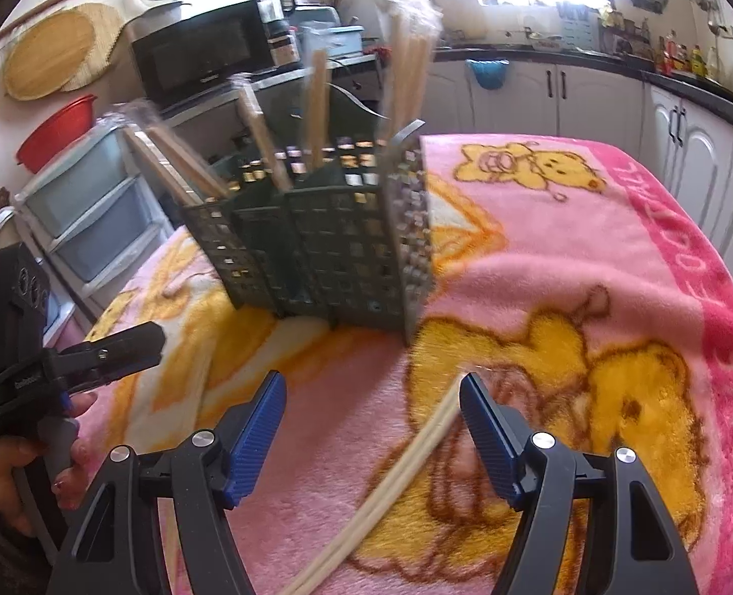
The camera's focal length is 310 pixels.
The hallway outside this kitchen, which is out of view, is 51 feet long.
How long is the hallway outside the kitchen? The hallway is 51 feet long.
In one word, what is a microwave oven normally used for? Heating
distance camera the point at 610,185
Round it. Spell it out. Twenty-eight centimetres
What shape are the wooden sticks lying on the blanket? They are long, thin and straight.
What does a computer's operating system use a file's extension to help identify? The file's type
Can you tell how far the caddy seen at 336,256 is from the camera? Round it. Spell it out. Eighteen centimetres
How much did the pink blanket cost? Can't tell from the photo
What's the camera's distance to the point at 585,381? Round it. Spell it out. Fifteen centimetres
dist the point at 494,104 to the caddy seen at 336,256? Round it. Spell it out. One hundred forty-two centimetres
